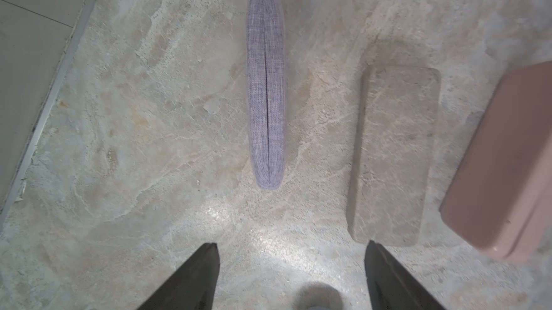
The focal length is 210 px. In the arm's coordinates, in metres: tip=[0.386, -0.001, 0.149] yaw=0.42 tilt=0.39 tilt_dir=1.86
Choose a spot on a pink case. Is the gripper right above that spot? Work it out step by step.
Pink case: at (542, 116)
Going straight down, the gripper lands at: (286, 170)
Gap right in the picture: about 0.200 m
Gap up in the picture: about 0.055 m
Picture right, in the arm's axes = (cos(yaw), sin(yaw)) = (cos(0.42), sin(0.42)) = (0.913, 0.408)
Picture up, in the arm's axes = (-sin(yaw), cos(yaw)) = (-0.408, 0.913)
Move = gap right * picture right + gap up * picture up = 0.200 * (0.913, 0.408) + 0.055 * (-0.408, 0.913) = (0.160, 0.132) m
New position = tip + move = (0.386, -0.001) + (0.160, 0.132) = (0.546, 0.131) m
Distance to move = sqrt(0.160^2 + 0.132^2) = 0.207 m
Lined up (within 0.02 m)? 0.207 >= 0.02, so no
